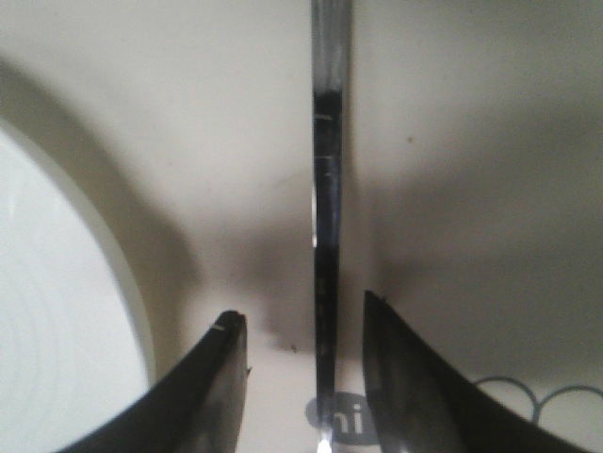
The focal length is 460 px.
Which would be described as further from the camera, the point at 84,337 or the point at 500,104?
the point at 84,337

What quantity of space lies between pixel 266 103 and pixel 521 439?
94mm

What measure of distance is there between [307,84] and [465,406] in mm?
84

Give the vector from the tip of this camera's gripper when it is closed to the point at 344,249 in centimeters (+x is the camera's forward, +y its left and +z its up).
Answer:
(1.4, -1.0, 2.2)

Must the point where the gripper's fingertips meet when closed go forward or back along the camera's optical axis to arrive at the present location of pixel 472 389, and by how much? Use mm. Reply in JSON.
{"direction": "back", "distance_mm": 39}

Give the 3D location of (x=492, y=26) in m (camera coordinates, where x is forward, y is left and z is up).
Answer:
(0.111, -0.046, 0.045)

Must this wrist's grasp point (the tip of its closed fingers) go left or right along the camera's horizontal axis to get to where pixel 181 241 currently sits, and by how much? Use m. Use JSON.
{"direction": "left", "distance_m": 0.038}

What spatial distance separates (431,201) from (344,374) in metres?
0.058

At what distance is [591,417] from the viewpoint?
0.131m

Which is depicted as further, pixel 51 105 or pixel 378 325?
pixel 51 105

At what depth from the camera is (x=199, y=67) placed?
125 mm

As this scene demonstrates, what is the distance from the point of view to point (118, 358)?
0.466 ft

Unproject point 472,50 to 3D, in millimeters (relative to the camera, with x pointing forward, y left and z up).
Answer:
(113, -42, 40)

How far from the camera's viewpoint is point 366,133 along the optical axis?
4.81 inches

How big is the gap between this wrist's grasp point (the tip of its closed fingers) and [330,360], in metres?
0.026

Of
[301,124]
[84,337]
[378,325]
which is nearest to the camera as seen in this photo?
[378,325]

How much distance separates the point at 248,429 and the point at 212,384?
0.260 ft

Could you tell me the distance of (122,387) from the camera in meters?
0.144

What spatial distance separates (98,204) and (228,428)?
0.078 meters

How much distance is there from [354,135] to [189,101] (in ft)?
0.150

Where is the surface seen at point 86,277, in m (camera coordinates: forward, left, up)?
(0.137, 0.062, -0.018)

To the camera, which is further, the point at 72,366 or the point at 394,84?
the point at 72,366

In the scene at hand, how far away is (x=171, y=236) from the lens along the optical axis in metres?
0.137

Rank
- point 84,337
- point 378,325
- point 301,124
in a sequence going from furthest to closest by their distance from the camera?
1. point 84,337
2. point 301,124
3. point 378,325

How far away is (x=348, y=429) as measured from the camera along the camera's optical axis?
0.473ft

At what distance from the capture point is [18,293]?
0.146 meters

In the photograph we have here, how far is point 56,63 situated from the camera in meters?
0.129
